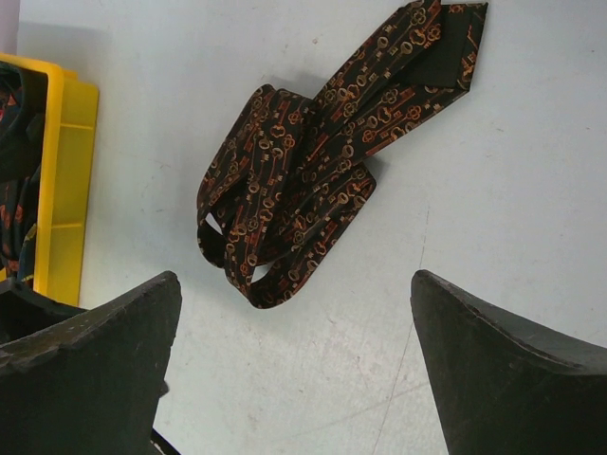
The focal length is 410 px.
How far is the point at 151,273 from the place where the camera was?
462 mm

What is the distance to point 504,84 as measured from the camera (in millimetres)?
257

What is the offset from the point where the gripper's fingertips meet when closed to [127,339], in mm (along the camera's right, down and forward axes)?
(-41, 11, -46)

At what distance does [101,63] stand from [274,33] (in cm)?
26.0

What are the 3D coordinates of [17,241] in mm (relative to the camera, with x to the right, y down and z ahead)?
(-360, 17, 503)

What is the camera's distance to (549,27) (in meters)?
0.242

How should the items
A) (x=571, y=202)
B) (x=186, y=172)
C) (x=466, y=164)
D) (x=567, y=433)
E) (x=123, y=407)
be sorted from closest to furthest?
1. (x=567, y=433)
2. (x=123, y=407)
3. (x=571, y=202)
4. (x=466, y=164)
5. (x=186, y=172)

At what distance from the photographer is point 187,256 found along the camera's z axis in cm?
42.8

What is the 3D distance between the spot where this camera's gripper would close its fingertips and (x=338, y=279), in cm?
18.7

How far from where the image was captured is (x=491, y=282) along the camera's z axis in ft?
0.886

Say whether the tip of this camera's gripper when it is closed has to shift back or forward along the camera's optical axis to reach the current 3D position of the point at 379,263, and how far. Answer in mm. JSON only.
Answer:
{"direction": "forward", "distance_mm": 162}

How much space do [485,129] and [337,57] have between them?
125 mm

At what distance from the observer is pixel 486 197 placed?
10.55 inches

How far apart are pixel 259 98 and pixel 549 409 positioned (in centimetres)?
30.7

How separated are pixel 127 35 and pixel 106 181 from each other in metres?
0.171

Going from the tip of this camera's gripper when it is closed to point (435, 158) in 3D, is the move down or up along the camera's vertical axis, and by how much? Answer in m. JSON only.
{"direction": "up", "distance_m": 0.066}

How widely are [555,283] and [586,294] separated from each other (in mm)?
17

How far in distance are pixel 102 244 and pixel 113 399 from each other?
0.465 metres

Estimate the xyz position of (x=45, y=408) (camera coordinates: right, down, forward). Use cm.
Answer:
(-4.5, 3.2, 7.0)

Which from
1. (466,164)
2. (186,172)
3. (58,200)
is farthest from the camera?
(58,200)

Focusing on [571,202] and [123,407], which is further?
[571,202]

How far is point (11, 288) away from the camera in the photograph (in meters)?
0.308

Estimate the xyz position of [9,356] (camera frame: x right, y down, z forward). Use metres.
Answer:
(-0.053, 0.023, 0.072)

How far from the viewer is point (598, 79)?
0.758 feet

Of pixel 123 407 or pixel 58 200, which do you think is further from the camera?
pixel 58 200

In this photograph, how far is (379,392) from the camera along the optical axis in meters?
0.320

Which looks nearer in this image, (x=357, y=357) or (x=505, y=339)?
(x=505, y=339)
